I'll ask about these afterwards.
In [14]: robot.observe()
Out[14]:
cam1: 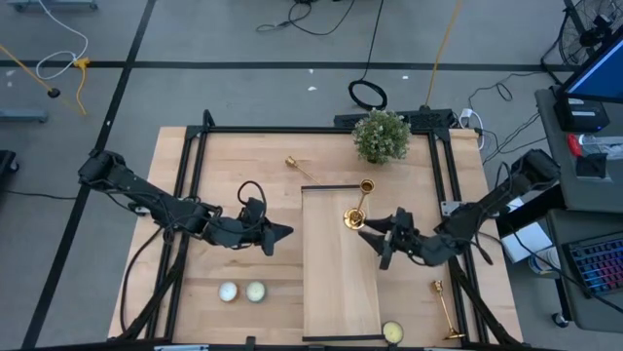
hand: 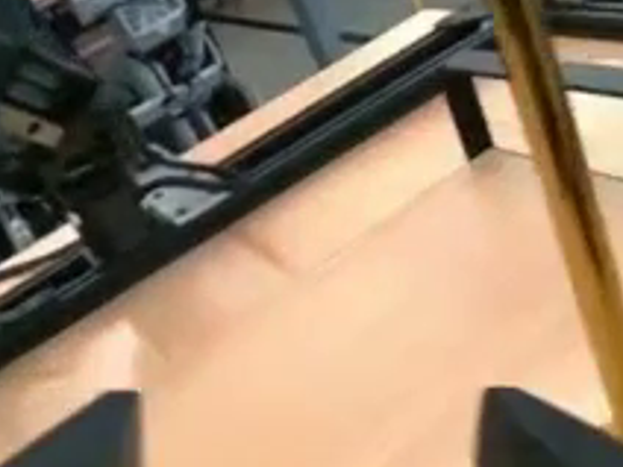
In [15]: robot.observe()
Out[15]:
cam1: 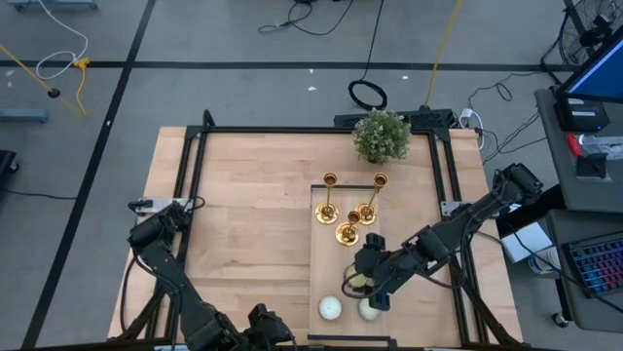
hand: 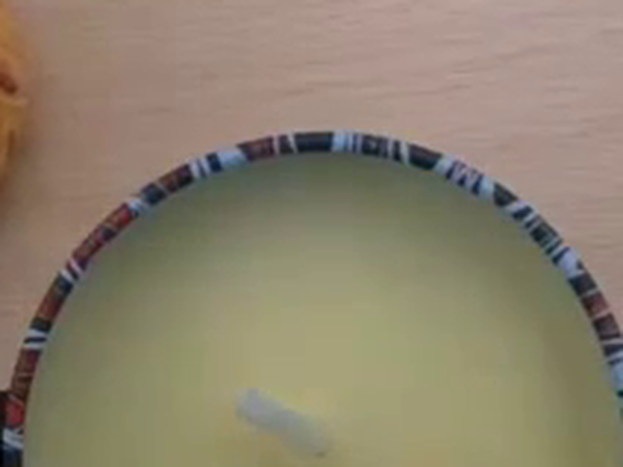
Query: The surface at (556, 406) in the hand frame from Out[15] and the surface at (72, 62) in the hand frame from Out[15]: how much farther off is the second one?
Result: Roughly 73 millimetres
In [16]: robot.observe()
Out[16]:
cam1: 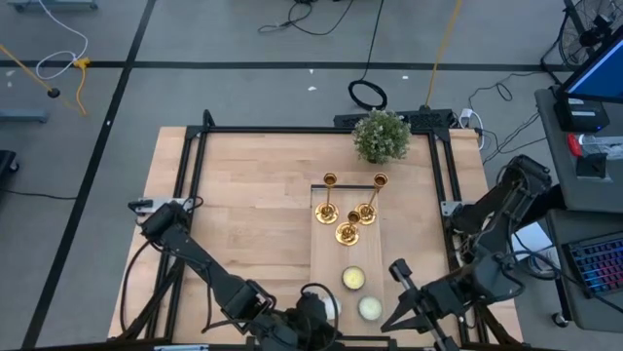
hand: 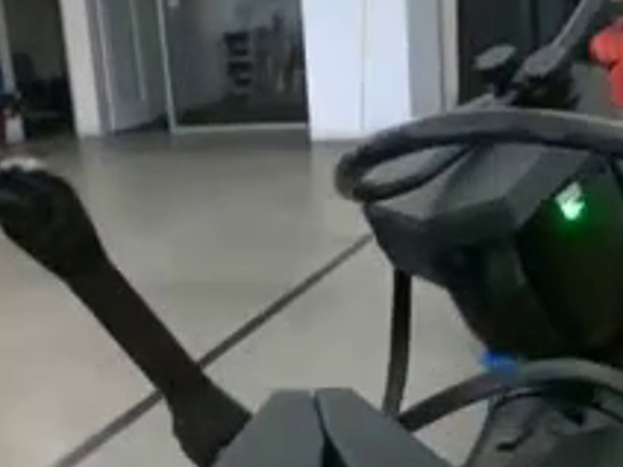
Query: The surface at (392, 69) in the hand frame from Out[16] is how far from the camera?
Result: Roughly 5939 millimetres
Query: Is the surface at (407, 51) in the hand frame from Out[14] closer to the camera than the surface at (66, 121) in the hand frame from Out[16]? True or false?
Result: True
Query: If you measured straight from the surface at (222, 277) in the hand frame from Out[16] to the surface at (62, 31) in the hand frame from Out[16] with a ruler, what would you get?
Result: Roughly 2403 millimetres
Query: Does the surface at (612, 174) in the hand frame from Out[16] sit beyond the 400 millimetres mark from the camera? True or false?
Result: False
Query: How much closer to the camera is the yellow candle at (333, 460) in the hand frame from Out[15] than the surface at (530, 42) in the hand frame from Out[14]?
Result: 37 millimetres
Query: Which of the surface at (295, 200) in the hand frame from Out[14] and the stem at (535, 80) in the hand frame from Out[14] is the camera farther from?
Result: The surface at (295, 200) in the hand frame from Out[14]
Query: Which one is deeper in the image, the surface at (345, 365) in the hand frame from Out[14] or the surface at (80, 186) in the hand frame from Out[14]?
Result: The surface at (80, 186) in the hand frame from Out[14]
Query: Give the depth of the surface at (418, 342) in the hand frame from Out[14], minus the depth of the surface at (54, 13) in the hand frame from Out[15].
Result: 71 millimetres
